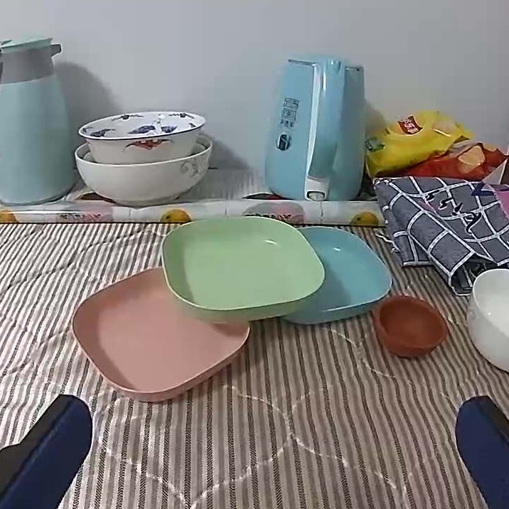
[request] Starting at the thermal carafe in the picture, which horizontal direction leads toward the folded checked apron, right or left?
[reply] Right
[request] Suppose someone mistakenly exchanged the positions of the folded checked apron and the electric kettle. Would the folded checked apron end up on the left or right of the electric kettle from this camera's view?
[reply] Left
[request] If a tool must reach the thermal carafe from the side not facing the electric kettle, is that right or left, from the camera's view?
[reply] Left
